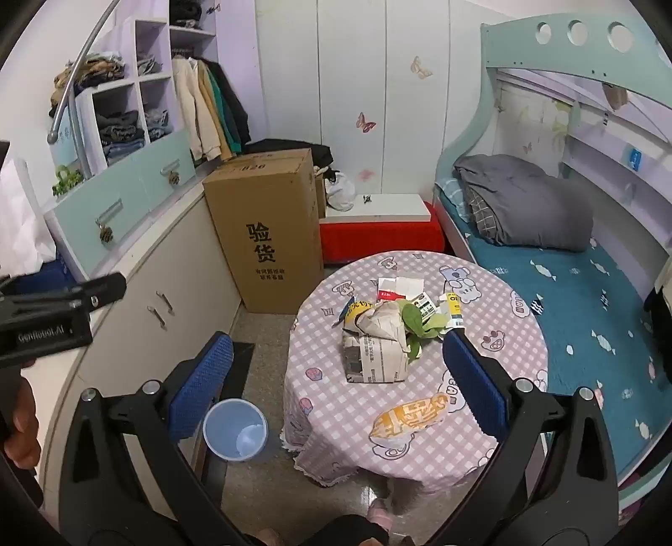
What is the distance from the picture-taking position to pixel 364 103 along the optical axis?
4.486 ft

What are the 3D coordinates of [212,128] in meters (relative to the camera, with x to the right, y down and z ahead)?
(-0.586, -0.610, 0.999)

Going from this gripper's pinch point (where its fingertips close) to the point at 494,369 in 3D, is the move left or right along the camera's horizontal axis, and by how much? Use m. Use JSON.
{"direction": "right", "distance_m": 0.056}

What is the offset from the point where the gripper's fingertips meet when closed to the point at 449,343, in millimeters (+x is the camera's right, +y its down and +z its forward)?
(50, 2, -23)

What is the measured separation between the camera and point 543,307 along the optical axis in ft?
2.70

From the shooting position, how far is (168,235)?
793 mm

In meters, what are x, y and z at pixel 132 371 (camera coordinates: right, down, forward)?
(-0.629, 0.343, 0.548)

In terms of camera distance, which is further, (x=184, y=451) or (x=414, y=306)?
(x=184, y=451)

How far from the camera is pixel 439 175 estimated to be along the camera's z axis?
1.61 meters

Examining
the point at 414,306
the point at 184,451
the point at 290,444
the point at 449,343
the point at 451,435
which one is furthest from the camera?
the point at 184,451

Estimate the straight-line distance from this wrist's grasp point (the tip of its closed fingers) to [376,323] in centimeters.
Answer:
31.2

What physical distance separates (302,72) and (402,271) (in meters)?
1.34

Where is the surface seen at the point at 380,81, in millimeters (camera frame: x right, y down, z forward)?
(253, -1058, 1268)

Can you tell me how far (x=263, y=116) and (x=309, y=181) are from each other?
2.176 ft

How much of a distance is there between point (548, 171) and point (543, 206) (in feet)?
2.83

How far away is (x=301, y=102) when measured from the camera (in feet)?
4.48

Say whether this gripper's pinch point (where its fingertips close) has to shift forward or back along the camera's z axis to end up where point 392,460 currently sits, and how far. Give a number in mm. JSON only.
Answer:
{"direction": "forward", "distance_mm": 173}

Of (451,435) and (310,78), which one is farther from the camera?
(310,78)

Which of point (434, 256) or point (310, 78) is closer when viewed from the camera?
point (434, 256)

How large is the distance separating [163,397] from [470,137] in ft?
6.05

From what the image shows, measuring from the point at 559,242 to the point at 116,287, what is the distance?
166.8 centimetres

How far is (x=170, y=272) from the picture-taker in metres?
0.80

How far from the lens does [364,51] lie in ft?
3.78

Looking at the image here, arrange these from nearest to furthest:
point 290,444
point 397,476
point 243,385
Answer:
point 397,476
point 290,444
point 243,385

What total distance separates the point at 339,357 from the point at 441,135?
1.55 meters

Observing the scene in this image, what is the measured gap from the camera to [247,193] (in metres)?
0.99

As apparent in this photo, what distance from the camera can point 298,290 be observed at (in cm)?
133.7
